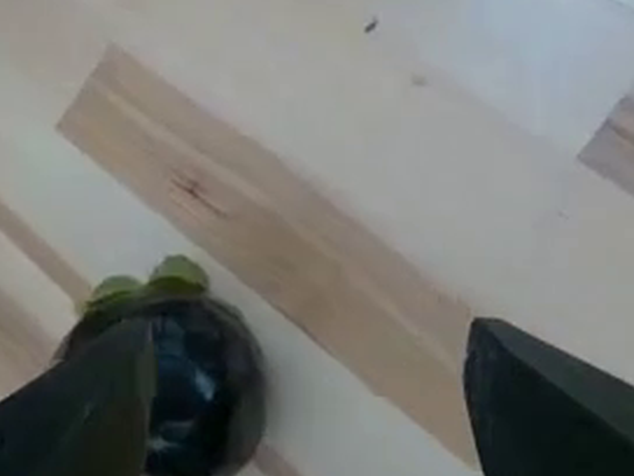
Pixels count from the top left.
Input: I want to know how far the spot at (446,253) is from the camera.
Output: 23 cm or so.
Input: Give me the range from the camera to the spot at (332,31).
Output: 25 cm or so.
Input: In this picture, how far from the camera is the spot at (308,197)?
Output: It's roughly 25 cm from the lens.
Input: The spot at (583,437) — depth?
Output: 8 cm, roughly.
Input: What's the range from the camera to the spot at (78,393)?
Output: I'd estimate 8 cm.
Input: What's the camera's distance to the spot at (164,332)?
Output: Looks like 21 cm.
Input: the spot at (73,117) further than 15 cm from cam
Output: Yes
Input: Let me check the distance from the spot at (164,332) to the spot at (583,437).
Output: Around 15 cm, point to point.
